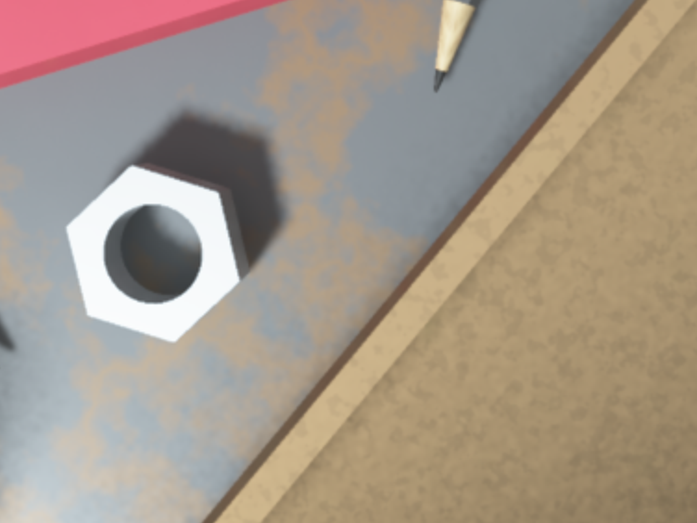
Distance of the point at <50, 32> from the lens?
about 0.395 m
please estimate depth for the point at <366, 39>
about 0.426 m
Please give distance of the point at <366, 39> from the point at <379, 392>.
about 0.090 m
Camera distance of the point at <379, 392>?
about 0.431 m
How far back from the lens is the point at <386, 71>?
about 0.426 m
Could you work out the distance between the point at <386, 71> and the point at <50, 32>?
about 0.085 m
